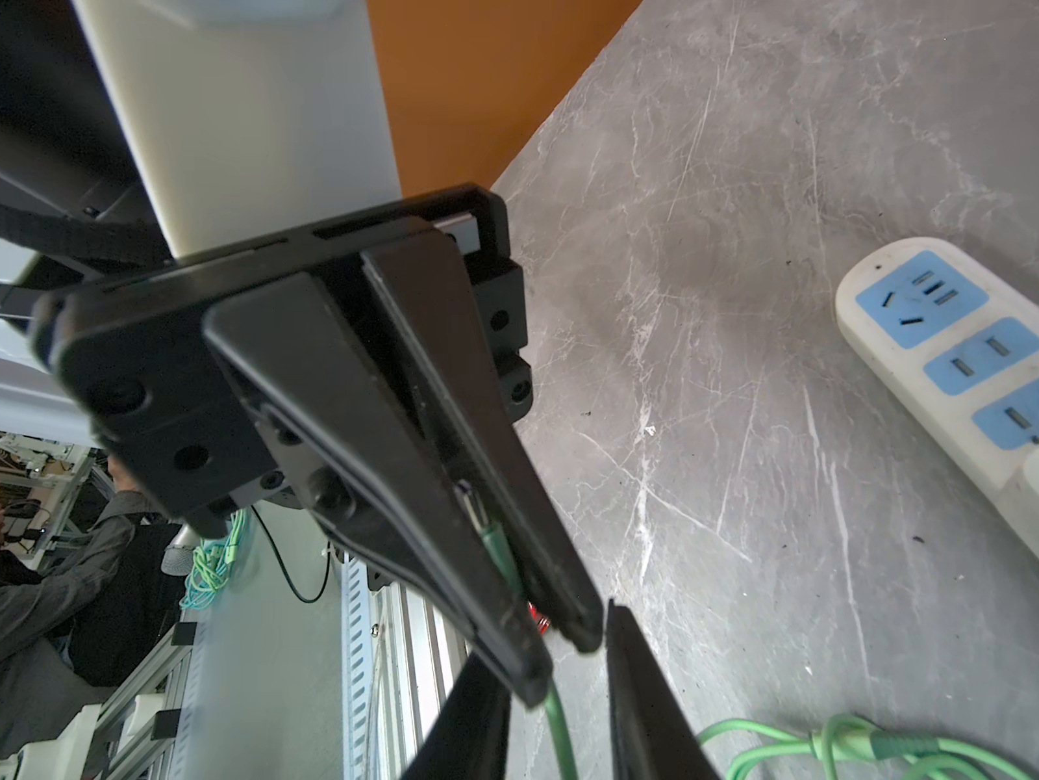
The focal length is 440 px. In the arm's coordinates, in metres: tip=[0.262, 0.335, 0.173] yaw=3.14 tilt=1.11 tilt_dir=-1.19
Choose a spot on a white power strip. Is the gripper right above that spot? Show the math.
White power strip: pixel (990, 372)
Where the gripper would land: (766, 642)
Gap right in the picture ≈ 0.108 m
Gap up in the picture ≈ 0.083 m
Picture right, in the arm's axes = (cos(yaw), sin(yaw)) = (cos(3.14), sin(3.14)) = (-1.000, 0.002)
Picture up, in the arm's axes = (-sin(yaw), cos(yaw)) = (-0.002, -1.000)
Move = gap right · picture right + gap up · picture up = 0.108 · (-1.000, 0.002) + 0.083 · (-0.002, -1.000) = (-0.108, -0.083) m
New position = tip + move = (0.262, 0.335) + (-0.108, -0.083) = (0.154, 0.252) m
Distance to move = √((-0.108)² + (-0.083)²) = 0.136 m
Lined up (within 0.02 m)? 0.136 ≥ 0.02, so no
